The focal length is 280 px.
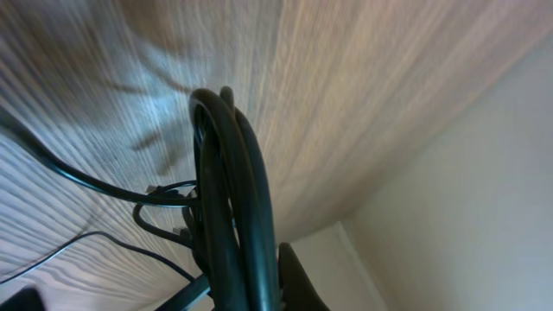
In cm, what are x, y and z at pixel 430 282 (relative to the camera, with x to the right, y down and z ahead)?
(37.3, 30.8, 67.4)

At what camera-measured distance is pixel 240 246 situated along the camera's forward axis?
63mm

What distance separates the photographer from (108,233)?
0.296 m

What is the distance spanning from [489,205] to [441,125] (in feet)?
0.529

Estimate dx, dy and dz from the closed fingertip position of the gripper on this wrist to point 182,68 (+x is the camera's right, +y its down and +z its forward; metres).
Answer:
(-0.053, -0.084, 0.065)

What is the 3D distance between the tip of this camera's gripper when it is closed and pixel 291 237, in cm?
73.6

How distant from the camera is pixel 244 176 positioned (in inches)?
2.54

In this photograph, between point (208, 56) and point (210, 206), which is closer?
point (210, 206)

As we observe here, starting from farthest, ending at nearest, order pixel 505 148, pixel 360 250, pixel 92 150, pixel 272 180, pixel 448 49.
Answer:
pixel 360 250
pixel 505 148
pixel 272 180
pixel 448 49
pixel 92 150

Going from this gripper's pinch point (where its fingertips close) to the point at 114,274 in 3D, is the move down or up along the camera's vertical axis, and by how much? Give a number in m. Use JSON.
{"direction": "down", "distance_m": 0.144}

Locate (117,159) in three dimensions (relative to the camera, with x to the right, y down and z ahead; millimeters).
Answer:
(-116, 2, 202)

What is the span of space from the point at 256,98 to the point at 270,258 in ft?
0.536

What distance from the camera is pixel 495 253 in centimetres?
50.1

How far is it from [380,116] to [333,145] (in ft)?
0.221

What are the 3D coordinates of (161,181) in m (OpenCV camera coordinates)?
(-0.105, 0.023, 0.253)

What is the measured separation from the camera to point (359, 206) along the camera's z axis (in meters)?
0.829

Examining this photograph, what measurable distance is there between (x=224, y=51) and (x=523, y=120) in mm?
455

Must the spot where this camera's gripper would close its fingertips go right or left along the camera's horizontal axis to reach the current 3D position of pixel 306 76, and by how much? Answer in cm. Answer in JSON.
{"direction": "right", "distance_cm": 2.3}

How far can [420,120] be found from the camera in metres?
0.418

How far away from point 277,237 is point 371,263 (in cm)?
35.7

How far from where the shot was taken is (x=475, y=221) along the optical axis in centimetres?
51.8

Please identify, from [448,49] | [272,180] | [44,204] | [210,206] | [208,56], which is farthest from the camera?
[272,180]

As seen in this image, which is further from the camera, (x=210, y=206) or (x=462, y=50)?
(x=462, y=50)

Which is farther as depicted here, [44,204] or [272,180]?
[272,180]

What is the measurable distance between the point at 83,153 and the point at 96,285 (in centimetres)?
34.9

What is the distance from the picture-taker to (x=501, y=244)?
1.592 ft

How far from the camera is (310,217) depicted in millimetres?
678
